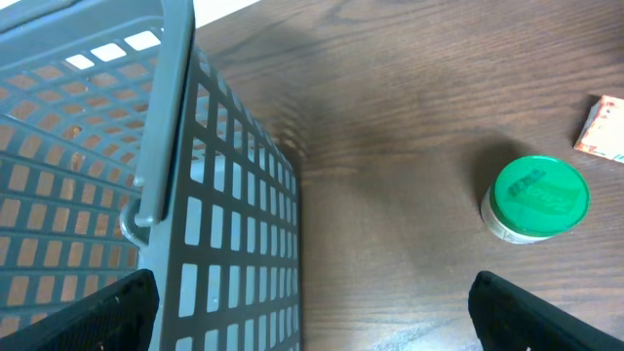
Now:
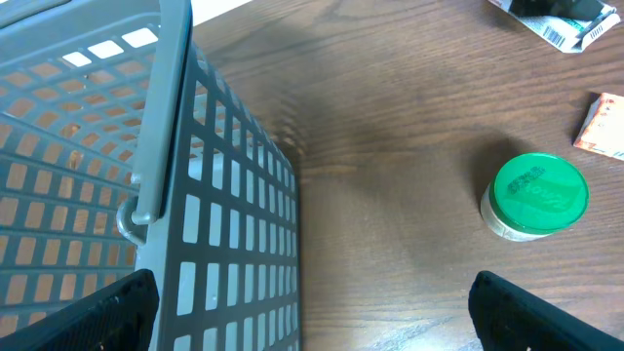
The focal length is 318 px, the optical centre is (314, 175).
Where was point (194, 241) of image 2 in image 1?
[196, 243]
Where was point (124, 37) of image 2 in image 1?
[126, 40]
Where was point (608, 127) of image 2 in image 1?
[609, 129]
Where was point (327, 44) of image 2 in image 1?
[328, 46]
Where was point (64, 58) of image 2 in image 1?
[67, 60]
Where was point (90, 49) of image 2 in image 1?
[92, 51]
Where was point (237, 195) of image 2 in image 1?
[238, 197]
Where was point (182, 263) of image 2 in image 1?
[184, 265]
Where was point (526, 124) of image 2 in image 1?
[526, 126]
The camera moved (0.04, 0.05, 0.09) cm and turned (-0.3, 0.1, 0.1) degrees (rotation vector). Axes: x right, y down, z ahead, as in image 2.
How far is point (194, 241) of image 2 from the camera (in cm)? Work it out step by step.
Match in image 1: (196, 243)
Lens distortion: small
Corrected for the turn = (196, 243) rotated by (0.3, -0.1, -0.1) degrees = (196, 242)
Disparity in x = 196 - 194 = 2 px, too small to triangulate
Depth by eye ~ 18.0 cm
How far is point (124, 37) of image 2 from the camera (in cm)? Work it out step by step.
Match in image 1: (126, 40)
Lens distortion: small
Corrected for the turn = (126, 40) rotated by (0.3, -0.1, -0.1) degrees = (125, 38)
Disparity in x = 125 - 124 = 1 px, too small to triangulate
Depth by eye ~ 23.6 cm
